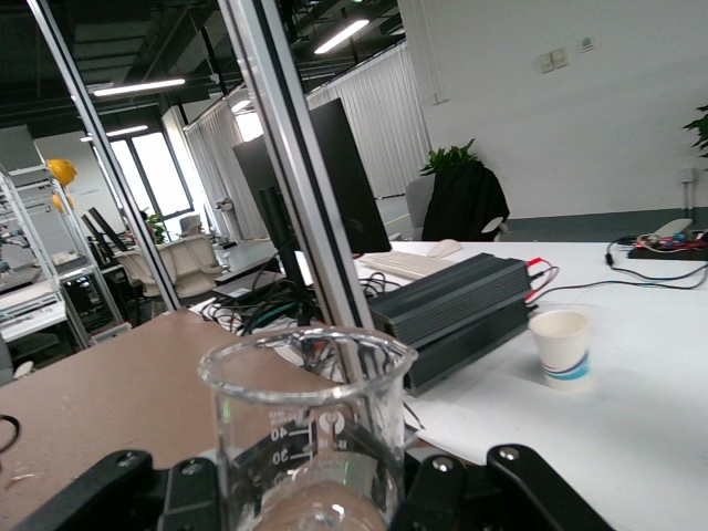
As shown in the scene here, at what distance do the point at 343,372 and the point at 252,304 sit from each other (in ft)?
3.54

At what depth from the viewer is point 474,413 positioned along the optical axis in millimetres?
552

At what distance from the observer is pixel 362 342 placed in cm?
14.3

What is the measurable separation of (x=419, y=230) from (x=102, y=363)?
158.3cm

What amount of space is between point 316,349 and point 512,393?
1.613ft

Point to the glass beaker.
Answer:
(309, 431)

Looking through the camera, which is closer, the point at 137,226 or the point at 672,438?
the point at 672,438

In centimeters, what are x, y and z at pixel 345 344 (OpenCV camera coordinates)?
(-0.4, 2.6, 14.6)

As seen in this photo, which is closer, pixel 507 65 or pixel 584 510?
pixel 584 510

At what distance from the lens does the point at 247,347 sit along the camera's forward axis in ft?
0.46

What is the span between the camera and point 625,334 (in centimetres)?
61.6

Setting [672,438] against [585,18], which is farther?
[585,18]

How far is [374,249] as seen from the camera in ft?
2.97

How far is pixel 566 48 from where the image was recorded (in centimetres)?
302.7

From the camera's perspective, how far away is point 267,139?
0.42 meters

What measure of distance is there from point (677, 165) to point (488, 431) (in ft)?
10.31

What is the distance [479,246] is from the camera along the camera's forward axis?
49.19 inches

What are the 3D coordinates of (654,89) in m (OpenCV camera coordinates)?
(1.921, -1.151, 2.734)
